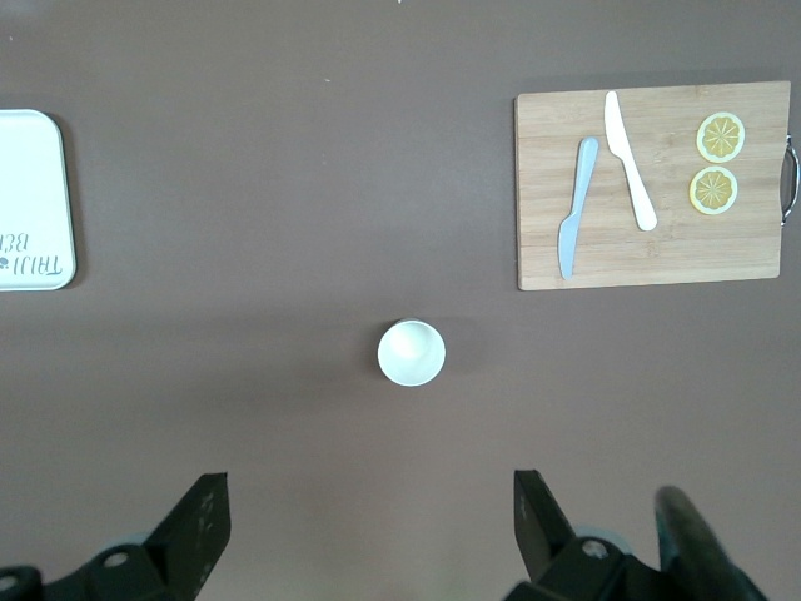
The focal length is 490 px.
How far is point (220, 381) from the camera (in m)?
0.640
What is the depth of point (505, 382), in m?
0.640
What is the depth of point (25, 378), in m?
0.639
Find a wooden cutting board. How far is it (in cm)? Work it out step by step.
Position in the image: (732, 244)
Edge pixels: (649, 87), (658, 284)
Size in pixels = sqrt((658 - 649)^2 + (284 - 87)^2) = 197 px
Real size ≈ 23.9 cm
Depth = focal length * real size / size in pixels = 490 * 23.9 / 197 = 59.4 cm
